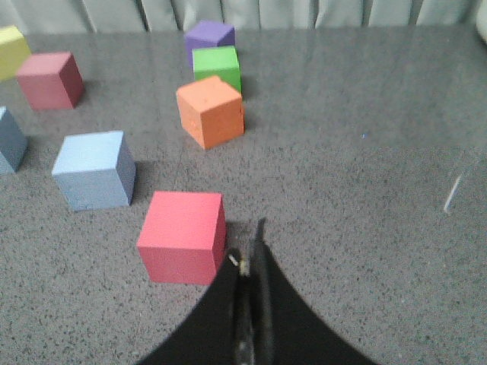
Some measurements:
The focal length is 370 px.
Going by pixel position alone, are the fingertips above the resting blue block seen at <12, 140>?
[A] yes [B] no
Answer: B
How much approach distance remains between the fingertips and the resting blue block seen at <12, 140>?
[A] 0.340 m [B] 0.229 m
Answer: A
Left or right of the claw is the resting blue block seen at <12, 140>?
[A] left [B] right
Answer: A
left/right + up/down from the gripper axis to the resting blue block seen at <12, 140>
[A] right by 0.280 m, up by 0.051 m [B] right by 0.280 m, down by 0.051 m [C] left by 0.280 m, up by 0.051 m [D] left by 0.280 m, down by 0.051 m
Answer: D
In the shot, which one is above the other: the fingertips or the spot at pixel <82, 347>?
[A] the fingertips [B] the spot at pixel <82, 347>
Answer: A
